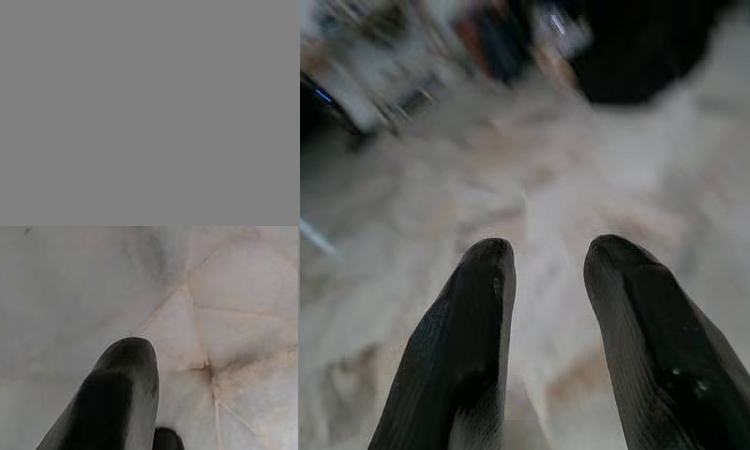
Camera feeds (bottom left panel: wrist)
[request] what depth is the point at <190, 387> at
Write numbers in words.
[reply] Sixty-six centimetres.
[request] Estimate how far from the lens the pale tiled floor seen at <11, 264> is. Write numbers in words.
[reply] Seventy centimetres.
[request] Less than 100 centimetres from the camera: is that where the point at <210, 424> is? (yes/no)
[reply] Yes.
